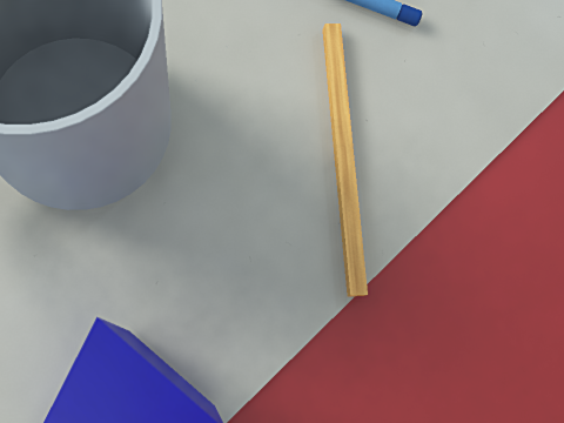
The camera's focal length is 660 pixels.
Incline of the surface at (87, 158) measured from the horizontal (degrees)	90
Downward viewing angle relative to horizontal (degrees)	75
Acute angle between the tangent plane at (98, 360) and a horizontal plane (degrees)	61
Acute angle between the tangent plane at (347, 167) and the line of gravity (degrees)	90
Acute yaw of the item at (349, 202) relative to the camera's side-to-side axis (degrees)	86
